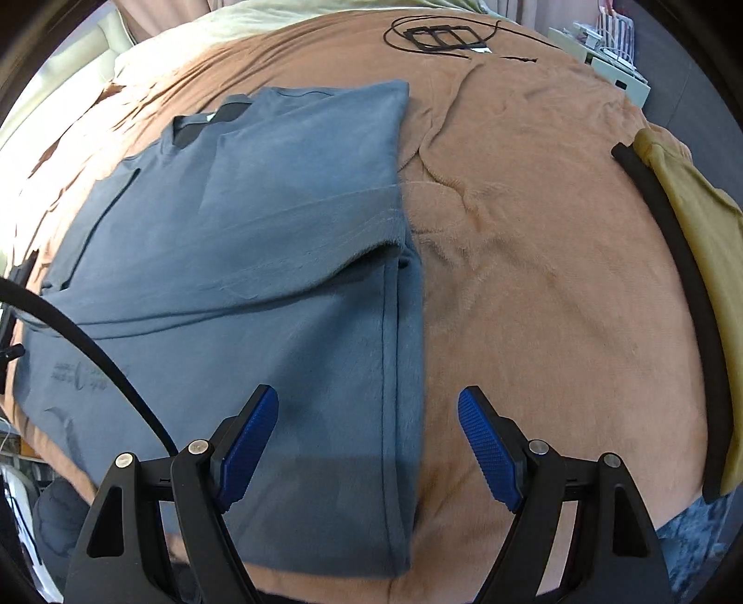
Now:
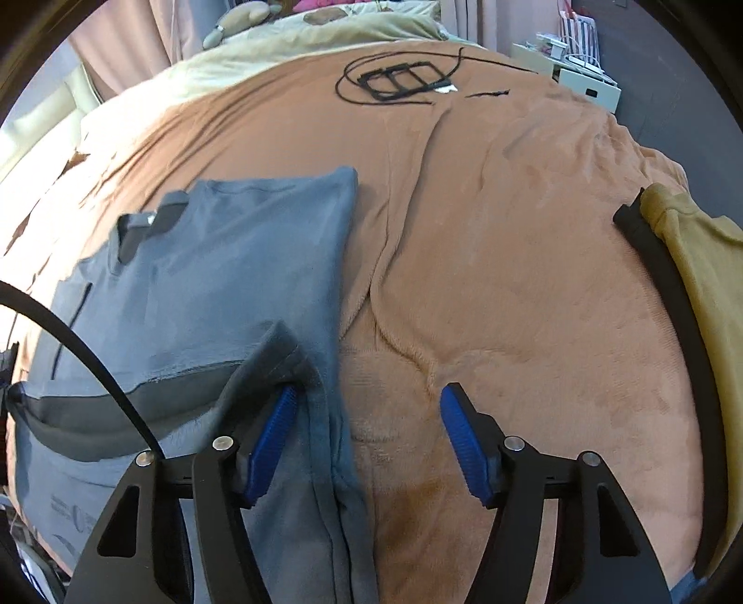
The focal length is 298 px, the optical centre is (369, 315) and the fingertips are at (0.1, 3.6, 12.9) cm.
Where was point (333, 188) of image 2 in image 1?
[391, 90]
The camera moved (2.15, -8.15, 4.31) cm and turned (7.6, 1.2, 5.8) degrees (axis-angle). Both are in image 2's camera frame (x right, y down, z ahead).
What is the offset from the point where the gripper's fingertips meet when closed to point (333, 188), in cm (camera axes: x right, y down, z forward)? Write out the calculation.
In image 1: (391, 90)
Lens distortion: too large to triangulate
Depth by eye: about 21.1 cm
Right of the camera: about -2.8 cm
Down from the camera: about -9.6 cm
Offset = (right, down, depth) - fingertips = (-2.8, -9.6, 21.1) - (0.1, 3.6, 12.9) = (-2.9, -13.2, 8.2) cm
Between the fingers? no
